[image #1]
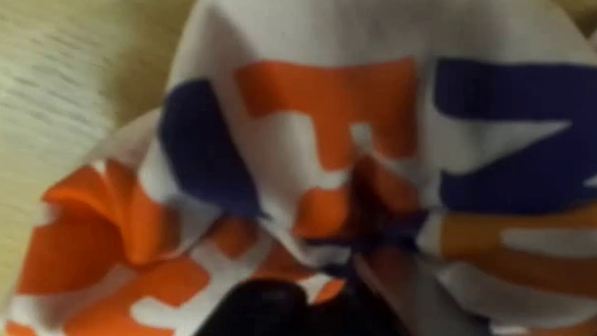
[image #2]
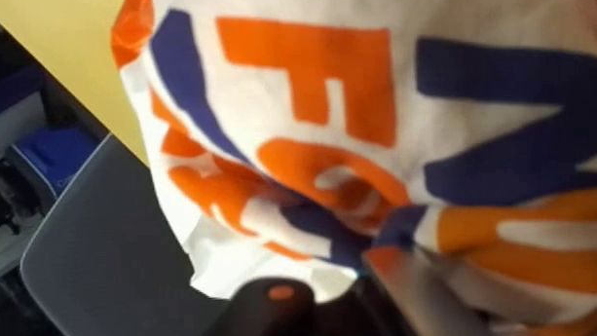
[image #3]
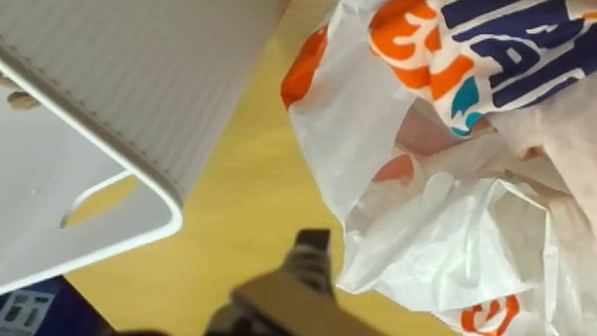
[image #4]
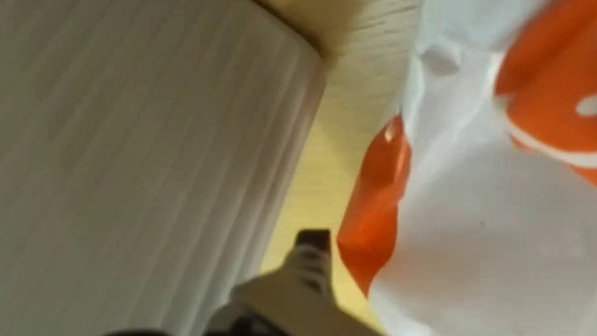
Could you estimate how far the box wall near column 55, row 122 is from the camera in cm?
around 17.0 centimeters
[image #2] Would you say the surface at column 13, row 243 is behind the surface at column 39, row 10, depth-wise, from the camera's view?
yes
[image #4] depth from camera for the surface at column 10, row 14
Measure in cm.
around 17.6 centimeters
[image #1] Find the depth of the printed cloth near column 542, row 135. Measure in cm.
around 10.7 centimeters
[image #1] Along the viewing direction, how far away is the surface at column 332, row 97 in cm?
around 11.3 centimeters
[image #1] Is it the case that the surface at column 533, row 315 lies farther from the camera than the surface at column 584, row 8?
no
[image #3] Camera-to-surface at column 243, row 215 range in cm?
around 67.1 centimeters
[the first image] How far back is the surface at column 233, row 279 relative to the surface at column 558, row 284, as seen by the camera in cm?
around 2.4 centimeters
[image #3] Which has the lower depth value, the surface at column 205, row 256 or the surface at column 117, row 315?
the surface at column 205, row 256
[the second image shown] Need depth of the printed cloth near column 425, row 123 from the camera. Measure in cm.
around 10.7 centimeters
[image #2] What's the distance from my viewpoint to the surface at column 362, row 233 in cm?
around 12.5 centimeters
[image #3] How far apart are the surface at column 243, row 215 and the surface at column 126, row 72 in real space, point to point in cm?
around 35.6 centimeters
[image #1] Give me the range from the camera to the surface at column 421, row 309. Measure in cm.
around 10.7 centimeters
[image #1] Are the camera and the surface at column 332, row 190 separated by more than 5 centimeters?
yes
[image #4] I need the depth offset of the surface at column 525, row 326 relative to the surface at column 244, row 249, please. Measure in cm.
around -2.4 centimeters
